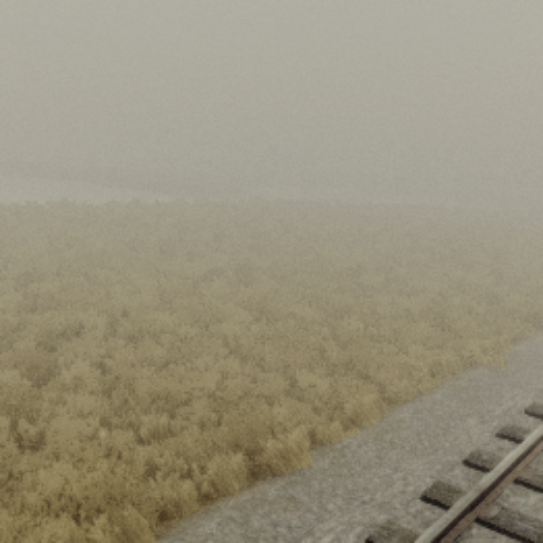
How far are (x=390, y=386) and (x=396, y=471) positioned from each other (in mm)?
3143

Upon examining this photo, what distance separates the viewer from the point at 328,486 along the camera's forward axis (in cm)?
721

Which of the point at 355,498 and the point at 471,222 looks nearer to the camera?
the point at 355,498

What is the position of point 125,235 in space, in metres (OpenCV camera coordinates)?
(-5.30, -1.37, 23.61)

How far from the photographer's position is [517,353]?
12.9m

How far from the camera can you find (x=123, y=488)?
6372 millimetres

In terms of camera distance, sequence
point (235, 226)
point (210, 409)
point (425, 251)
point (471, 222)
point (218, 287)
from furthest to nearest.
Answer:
point (471, 222), point (235, 226), point (425, 251), point (218, 287), point (210, 409)

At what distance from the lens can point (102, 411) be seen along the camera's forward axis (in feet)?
29.7

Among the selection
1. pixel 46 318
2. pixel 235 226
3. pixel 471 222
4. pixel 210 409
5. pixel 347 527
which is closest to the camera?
pixel 347 527

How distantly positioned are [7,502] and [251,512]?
2527 mm

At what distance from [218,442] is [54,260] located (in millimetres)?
11139

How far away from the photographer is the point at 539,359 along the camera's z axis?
12627mm

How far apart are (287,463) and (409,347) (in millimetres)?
5858

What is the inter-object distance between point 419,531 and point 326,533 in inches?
33.2

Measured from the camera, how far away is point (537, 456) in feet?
26.5

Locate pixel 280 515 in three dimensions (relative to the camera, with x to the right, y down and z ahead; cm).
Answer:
(7, 227, 656)

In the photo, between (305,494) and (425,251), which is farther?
(425,251)

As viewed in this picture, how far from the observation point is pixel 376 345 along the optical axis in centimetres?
1310

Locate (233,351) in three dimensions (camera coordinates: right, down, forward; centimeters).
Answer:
(-76, 146, 1277)

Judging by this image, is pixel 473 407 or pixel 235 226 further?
pixel 235 226

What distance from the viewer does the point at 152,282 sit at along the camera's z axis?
16.3m

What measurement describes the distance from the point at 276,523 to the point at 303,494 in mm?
638
